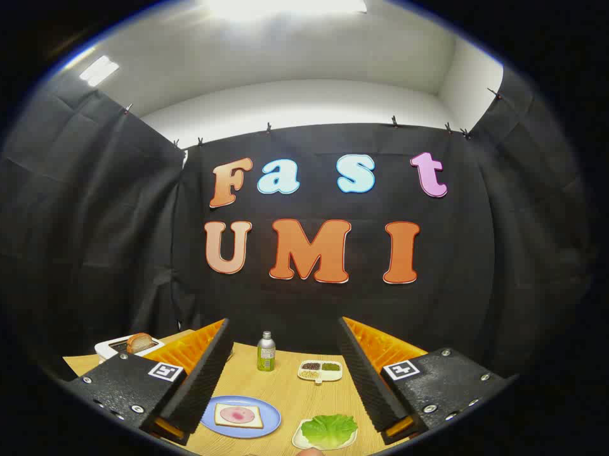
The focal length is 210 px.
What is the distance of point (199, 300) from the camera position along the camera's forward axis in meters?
1.067

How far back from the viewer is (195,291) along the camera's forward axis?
108.2 centimetres

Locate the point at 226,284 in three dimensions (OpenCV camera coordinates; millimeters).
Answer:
(-413, 349, 1022)

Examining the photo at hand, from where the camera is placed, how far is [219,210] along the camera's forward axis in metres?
1.154

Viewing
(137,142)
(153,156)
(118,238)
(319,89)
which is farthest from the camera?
(319,89)

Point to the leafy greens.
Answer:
(329, 429)

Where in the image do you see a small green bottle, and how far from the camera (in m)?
(266, 351), 0.563 m

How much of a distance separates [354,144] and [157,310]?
63.04 inches

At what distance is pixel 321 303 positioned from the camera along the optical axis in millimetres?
877

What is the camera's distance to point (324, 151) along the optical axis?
3.571 ft

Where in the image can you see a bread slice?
[238, 415]

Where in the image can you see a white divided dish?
(320, 371)

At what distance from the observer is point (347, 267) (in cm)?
89.0

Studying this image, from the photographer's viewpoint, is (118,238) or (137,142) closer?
(118,238)

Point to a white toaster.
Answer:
[111, 346]

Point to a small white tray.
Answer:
(299, 439)

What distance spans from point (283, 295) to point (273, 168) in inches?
31.08

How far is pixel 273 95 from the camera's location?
1.613 meters

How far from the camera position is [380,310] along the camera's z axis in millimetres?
804

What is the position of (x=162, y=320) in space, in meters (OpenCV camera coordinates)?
(-0.841, 0.636, 0.910)

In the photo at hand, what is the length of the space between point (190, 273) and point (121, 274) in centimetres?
44.4

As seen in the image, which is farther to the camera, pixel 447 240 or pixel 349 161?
pixel 349 161

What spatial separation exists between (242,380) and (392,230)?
2.965ft
